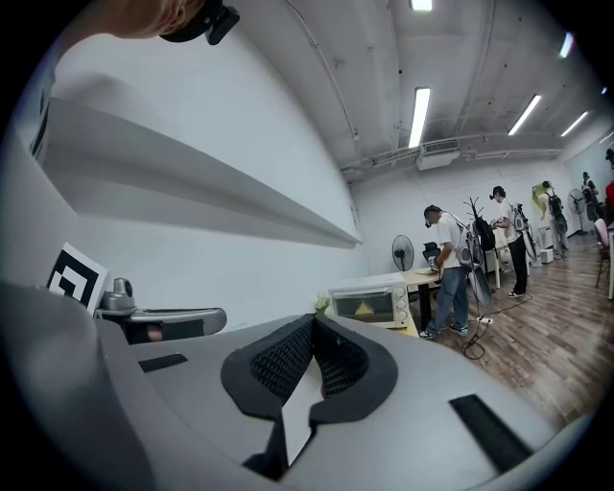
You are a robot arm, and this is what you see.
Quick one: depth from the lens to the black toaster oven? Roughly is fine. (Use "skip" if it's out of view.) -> skip
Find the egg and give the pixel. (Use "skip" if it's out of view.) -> skip
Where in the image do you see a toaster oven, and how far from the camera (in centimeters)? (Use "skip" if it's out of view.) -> (368, 300), 74cm
